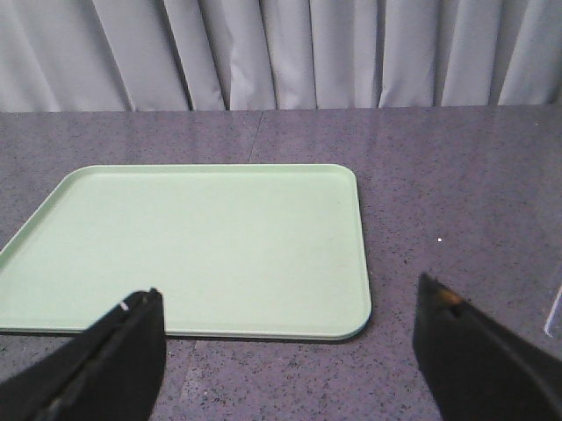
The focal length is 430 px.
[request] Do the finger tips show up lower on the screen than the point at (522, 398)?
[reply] No.
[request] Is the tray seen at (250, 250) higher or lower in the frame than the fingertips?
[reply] In the frame, the tray seen at (250, 250) appears higher than the fingertips.
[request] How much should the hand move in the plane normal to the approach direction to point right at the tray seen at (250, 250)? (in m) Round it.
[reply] Go 0.03 m left and 0.13 m down.
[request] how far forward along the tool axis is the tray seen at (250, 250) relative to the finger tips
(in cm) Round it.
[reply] The tray seen at (250, 250) is 30 cm ahead.
